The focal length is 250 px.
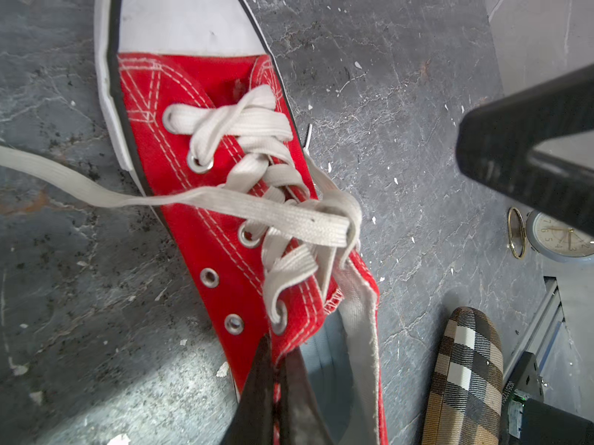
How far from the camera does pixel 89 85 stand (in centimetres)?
10.5

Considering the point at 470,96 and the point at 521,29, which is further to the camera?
the point at 521,29

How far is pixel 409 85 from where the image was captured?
27.1cm

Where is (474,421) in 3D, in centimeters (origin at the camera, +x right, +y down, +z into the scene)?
(14.3, 15.2, 22.3)

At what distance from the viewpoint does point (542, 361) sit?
42.7 centimetres

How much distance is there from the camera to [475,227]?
0.338m

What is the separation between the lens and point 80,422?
99 millimetres

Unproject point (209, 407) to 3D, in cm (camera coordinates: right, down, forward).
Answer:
(-4.6, 8.9, 12.9)

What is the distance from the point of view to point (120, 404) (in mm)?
107

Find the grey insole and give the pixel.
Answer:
(327, 377)

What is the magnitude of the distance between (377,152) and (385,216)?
2.13 inches

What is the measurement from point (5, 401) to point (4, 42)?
0.131 metres

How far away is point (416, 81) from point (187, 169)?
286 millimetres

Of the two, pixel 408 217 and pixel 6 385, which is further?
pixel 408 217

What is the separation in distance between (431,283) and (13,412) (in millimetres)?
297

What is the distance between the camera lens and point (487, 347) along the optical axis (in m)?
0.246

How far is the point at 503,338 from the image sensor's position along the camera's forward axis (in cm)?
35.8

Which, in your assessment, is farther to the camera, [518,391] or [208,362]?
[518,391]
